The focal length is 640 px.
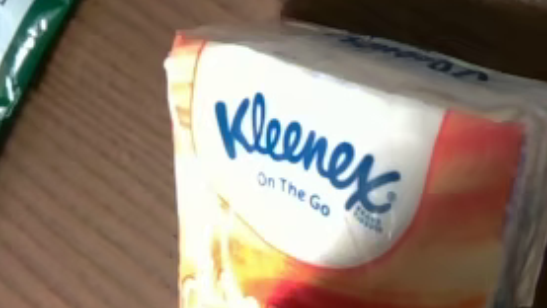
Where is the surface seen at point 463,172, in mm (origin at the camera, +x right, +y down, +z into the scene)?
(21, 2, 67)

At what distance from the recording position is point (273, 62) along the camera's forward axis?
0.078 meters

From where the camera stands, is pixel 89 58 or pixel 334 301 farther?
pixel 89 58

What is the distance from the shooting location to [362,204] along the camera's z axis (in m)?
0.074

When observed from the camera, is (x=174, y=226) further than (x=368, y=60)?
Yes

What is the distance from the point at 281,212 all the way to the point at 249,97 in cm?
1.5

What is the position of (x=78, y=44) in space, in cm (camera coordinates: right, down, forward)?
(-3.8, -2.2, 13.6)

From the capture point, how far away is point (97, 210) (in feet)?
0.482

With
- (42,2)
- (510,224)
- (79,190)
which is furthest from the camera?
(79,190)

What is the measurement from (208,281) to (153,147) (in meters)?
0.045

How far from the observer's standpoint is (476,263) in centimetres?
7.0

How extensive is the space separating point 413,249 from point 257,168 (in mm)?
23

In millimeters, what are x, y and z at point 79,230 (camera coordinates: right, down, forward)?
(-42, 17, 152)

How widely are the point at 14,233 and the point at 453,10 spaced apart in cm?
12.1

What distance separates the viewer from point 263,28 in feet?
0.316

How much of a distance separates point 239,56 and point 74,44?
0.218 feet

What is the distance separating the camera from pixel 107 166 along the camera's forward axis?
0.142 metres

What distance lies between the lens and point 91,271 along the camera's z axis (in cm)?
15.4

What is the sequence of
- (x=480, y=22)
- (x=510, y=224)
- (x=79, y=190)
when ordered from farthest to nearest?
(x=79, y=190), (x=480, y=22), (x=510, y=224)

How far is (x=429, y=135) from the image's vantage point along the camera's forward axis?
68mm

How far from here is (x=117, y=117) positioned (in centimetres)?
13.6

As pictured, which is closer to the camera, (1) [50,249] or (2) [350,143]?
(2) [350,143]

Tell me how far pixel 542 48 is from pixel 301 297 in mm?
48
